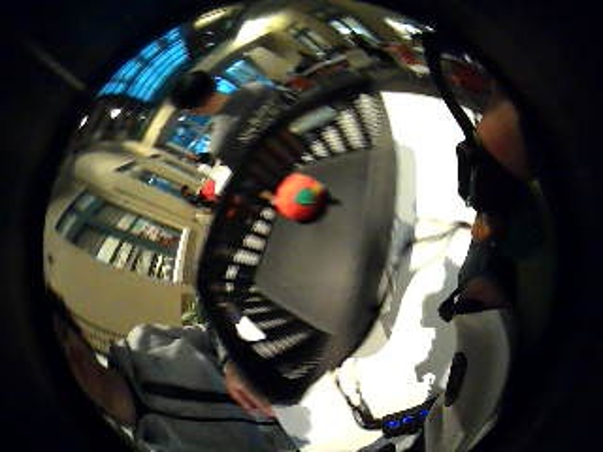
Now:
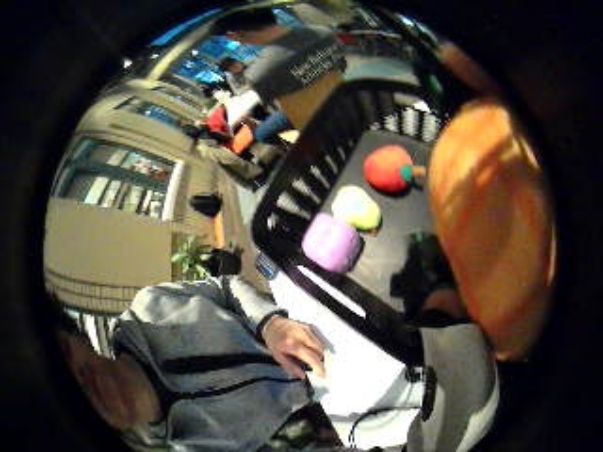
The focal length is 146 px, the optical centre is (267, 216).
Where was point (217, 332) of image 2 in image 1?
[191, 369]
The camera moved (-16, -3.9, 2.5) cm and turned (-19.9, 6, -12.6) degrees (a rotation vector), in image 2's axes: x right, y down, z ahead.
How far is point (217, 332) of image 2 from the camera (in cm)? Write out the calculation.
Same point in image 1: (191, 369)
Lens distortion: too large to triangulate
Estimated depth ~ 27.0 cm
